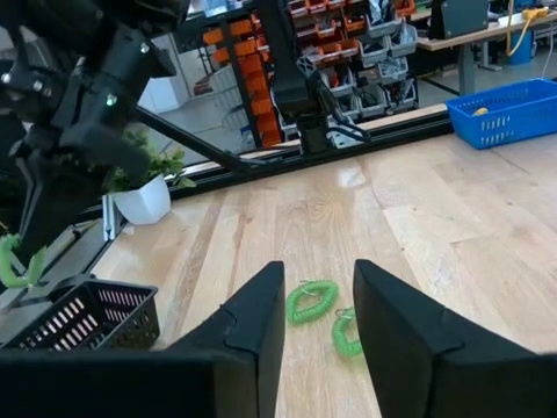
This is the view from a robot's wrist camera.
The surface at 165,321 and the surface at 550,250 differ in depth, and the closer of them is the surface at 550,250.
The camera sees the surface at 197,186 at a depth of 27.2 inches.
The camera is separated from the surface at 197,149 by 26.2 inches.
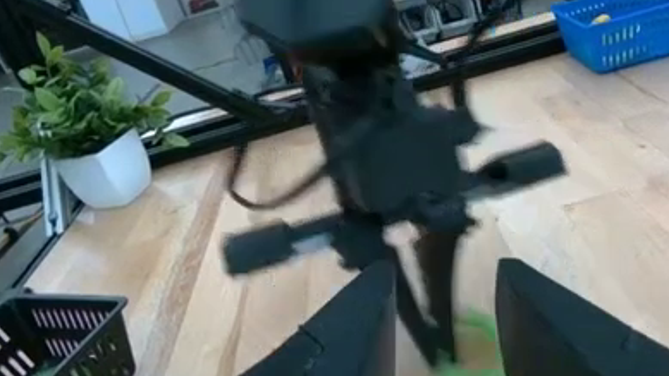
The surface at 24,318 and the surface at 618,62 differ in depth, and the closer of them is the surface at 24,318.
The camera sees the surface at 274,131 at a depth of 26.9 inches.
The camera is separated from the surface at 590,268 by 12.6 inches.
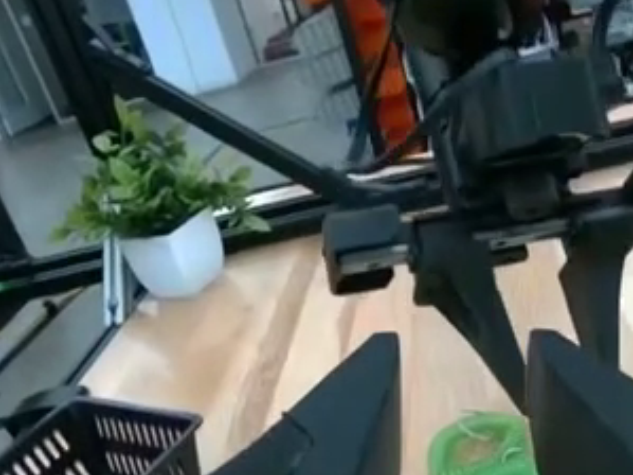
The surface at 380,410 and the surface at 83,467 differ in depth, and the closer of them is the surface at 380,410.
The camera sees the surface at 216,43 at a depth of 198.8 inches.
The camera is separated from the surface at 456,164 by 12.3 inches.
